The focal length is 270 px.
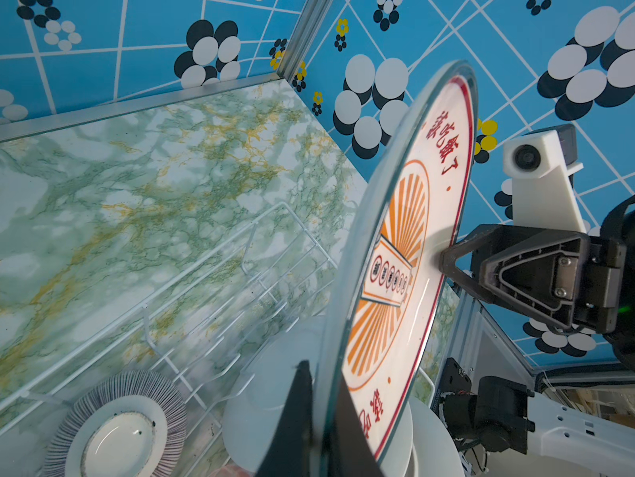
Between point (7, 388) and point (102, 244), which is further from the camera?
point (102, 244)

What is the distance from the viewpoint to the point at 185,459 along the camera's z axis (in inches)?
12.37

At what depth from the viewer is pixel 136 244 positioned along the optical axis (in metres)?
0.36

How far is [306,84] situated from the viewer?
0.71m

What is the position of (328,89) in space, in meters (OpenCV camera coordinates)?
(0.028, -0.368, 0.680)

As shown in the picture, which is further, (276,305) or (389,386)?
(276,305)

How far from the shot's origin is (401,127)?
7.6cm

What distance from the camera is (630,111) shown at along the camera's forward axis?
1.350 feet

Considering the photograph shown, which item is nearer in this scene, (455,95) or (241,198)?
(455,95)

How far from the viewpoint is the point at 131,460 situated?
230 millimetres

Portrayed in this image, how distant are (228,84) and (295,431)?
66.1 cm

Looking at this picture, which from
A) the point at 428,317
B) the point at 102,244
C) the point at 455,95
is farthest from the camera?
the point at 102,244

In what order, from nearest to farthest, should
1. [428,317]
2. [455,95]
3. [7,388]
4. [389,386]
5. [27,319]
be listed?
[455,95]
[389,386]
[428,317]
[7,388]
[27,319]

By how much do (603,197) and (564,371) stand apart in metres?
0.43

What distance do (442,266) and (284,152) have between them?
0.44m

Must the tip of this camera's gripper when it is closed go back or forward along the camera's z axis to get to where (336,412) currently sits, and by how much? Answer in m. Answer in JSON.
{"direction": "back", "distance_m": 0.025}

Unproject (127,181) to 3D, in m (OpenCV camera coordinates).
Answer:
(-0.278, -0.080, 0.385)

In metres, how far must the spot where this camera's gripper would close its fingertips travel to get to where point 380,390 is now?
0.09

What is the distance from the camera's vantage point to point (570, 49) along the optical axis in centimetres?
41.4

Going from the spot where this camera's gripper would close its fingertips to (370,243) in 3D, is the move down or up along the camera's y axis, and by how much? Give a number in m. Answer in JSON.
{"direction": "up", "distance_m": 0.044}

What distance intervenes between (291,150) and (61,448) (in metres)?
0.52

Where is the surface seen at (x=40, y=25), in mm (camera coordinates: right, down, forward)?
(-327, -234, 300)

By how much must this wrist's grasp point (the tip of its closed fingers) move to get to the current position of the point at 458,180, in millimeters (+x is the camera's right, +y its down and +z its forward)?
(97, -82, 84)

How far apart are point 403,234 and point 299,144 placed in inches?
19.82

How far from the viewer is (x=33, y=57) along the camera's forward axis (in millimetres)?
319

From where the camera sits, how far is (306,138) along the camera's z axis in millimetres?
628

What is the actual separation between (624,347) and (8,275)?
1.927 feet
